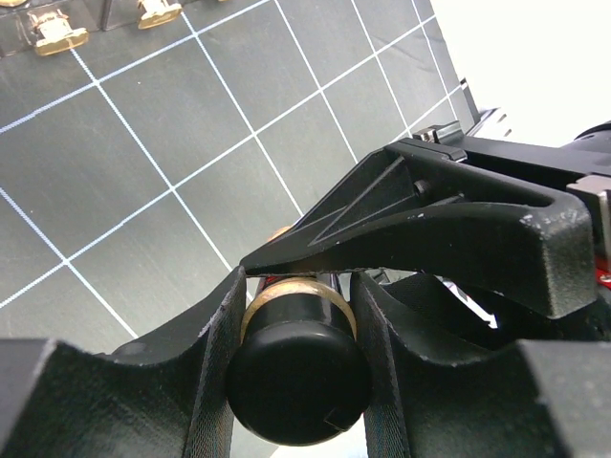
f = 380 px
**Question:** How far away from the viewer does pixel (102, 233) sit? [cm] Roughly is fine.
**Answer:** About 33 cm.

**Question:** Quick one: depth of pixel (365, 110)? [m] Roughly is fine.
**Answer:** It's about 0.48 m away.

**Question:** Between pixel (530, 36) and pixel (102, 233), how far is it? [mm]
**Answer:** ~615 mm

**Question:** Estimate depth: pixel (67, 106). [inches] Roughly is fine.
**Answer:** Close to 12 in.

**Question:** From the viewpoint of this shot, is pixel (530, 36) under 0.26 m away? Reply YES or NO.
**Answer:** NO

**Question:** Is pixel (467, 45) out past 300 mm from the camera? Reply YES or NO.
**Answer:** YES

